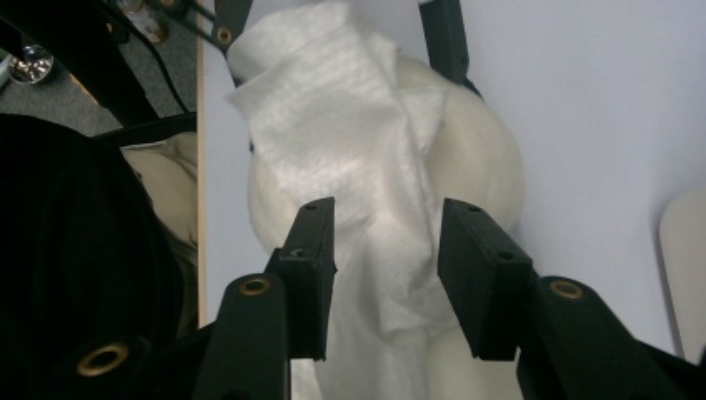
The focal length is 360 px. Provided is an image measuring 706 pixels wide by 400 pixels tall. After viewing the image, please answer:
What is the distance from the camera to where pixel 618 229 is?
0.798 ft

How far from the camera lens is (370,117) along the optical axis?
0.118 metres

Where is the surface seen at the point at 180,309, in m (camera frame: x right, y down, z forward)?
(-0.164, 0.103, 0.345)

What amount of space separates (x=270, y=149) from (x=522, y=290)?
0.092 m

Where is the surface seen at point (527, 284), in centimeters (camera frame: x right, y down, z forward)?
(3.5, 1.6, 7.1)

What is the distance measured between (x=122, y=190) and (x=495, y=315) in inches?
14.38

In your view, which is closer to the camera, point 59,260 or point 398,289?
point 398,289

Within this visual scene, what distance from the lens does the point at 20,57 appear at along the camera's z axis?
105.6 cm

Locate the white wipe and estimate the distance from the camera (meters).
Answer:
(350,157), 0.120 meters

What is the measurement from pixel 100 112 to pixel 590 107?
123.4 centimetres

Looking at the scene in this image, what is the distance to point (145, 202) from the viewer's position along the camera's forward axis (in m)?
0.352

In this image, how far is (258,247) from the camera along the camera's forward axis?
255 mm

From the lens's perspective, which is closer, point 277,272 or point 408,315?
point 277,272

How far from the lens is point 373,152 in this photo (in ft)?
0.386

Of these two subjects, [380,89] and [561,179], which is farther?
[561,179]

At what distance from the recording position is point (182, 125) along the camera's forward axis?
1.572 ft

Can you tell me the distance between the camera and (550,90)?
0.893 feet

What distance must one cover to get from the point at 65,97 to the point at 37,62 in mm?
115
